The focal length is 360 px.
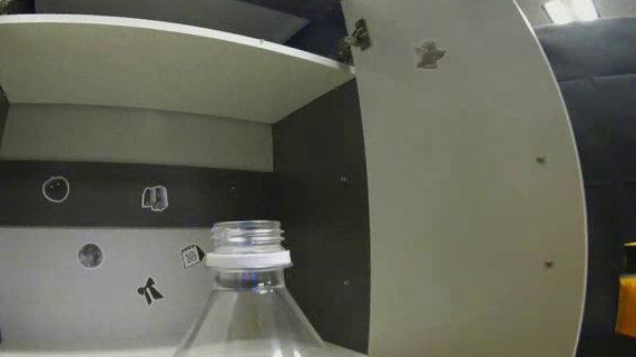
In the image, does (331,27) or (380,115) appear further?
(331,27)

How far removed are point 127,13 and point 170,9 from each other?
7.9 cm

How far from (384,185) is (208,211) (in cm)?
32.2

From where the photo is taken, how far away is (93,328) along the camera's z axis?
17.00 inches

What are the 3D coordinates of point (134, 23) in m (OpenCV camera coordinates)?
(-0.195, -0.211, 0.334)

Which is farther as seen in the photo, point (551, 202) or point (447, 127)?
point (447, 127)

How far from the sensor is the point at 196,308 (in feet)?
1.779

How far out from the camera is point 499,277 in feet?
0.956

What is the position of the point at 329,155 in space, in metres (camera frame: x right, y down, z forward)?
(0.018, -0.041, 0.549)

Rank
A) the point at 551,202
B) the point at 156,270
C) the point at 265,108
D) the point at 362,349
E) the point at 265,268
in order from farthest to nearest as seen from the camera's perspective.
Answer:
the point at 265,108 → the point at 156,270 → the point at 362,349 → the point at 551,202 → the point at 265,268

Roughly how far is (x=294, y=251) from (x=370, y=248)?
19.6cm

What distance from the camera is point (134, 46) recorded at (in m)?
0.371

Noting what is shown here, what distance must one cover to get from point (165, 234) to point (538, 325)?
1.776ft

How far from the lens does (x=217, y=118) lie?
651mm

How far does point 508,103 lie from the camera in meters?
0.303

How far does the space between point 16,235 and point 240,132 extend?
1.495ft

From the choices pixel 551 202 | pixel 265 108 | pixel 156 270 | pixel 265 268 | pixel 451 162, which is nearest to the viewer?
pixel 265 268

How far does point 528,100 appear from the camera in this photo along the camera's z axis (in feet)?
0.936

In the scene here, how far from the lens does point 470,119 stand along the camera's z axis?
0.339 meters

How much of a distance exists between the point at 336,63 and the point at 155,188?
1.205 ft

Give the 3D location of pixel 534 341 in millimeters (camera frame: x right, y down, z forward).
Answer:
(203, 151, 246)

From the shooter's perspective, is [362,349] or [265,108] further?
[265,108]

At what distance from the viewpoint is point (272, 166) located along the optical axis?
2.292 feet
